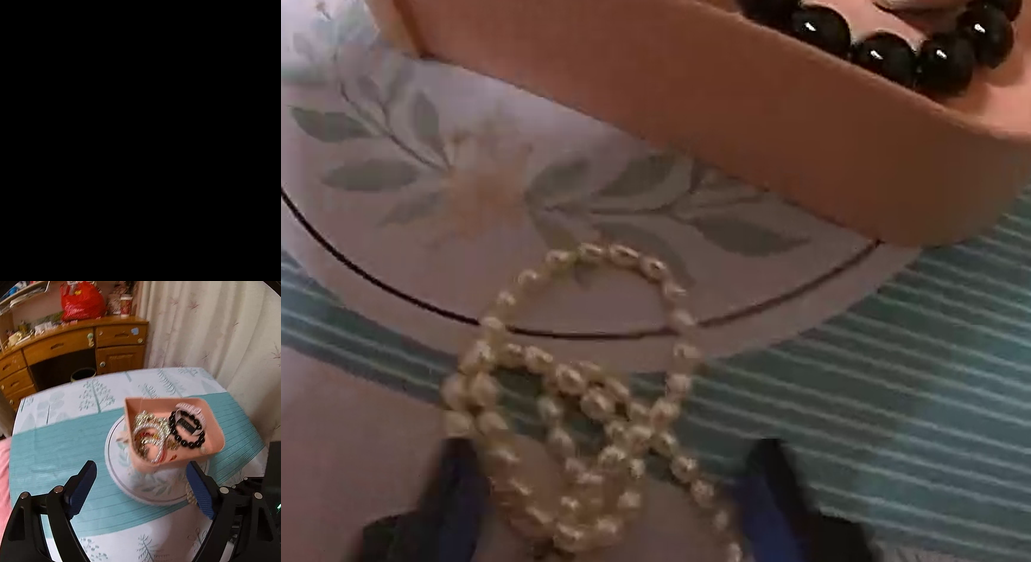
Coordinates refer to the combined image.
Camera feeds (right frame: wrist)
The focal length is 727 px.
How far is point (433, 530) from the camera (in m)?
0.092
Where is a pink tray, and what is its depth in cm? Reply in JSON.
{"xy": [679, 70], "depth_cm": 12.5}
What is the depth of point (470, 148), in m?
0.156
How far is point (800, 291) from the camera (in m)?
0.140
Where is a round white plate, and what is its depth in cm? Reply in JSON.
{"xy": [384, 153], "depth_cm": 15.7}
